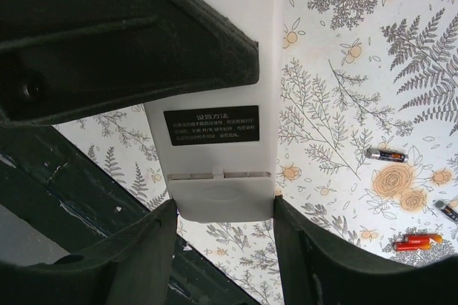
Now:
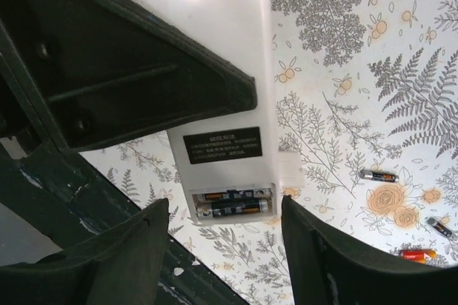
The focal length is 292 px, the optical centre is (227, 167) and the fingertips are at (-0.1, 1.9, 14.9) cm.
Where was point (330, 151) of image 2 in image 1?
[334, 127]
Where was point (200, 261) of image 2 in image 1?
[192, 246]
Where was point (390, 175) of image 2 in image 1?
[398, 155]
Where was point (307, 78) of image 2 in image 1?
[311, 43]
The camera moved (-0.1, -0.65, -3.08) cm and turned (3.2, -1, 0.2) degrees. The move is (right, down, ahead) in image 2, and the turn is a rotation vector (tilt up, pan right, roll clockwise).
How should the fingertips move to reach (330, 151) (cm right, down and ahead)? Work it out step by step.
Same point in image 1: (334, 127)
Lens distortion: small
With the camera's turn undone = (334, 127) rotated by (-3.2, 1, -0.2) degrees = (339, 143)
Parallax in x = 339 - 330 = 9 px, too small to triangulate
Estimated depth ≈ 32.7 cm
Right of the camera = (x - centre x) × depth / focal length = (330 - 227) × 32.7 / 292 = 11.5 cm
Down from the camera = (y - centre y) × depth / focal length = (151 - 167) × 32.7 / 292 = -1.8 cm
Offset = (right, down, depth) - fingertips = (11.5, -1.8, 32.7) - (-0.1, 1.9, 14.9) = (11.6, -3.7, 17.8) cm
Between the fingers? no
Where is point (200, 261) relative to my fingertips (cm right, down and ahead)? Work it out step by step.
Same point in image 1: (192, 246)
Lens distortion: small
With the camera's turn undone = (192, 246) rotated by (-3.2, 1, -0.2) degrees = (197, 264)
Parallax in x = 197 - 200 = -3 px, too small to triangulate
Estimated depth ≈ 39.1 cm
Right of the camera = (x - centre x) × depth / focal length = (200 - 227) × 39.1 / 292 = -3.6 cm
Down from the camera = (y - centre y) × depth / focal length = (261 - 167) × 39.1 / 292 = 12.6 cm
Offset = (right, down, depth) - fingertips = (-3.6, 12.6, 39.1) - (-0.1, 1.9, 14.9) = (-3.5, 10.7, 24.2) cm
Between the fingers? no
